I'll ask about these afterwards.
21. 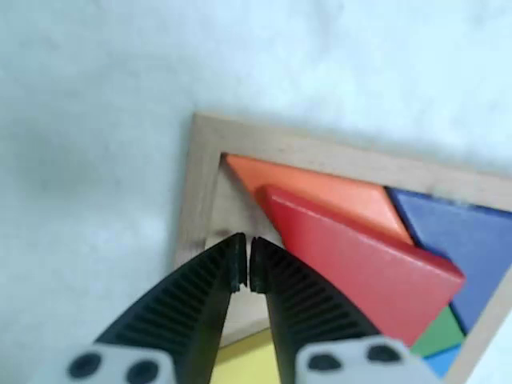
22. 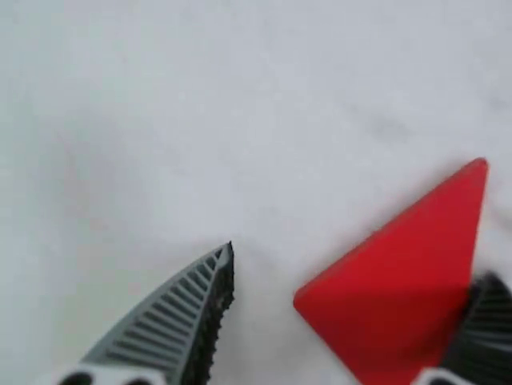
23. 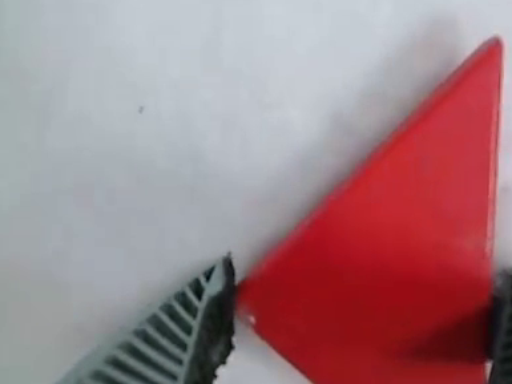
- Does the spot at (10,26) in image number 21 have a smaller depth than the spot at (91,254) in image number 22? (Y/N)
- Y.
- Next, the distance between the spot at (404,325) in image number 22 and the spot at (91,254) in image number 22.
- 0.112 m.
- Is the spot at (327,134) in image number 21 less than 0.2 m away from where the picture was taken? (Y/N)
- Y.
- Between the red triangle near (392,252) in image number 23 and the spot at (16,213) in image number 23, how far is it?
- 0.079 m.
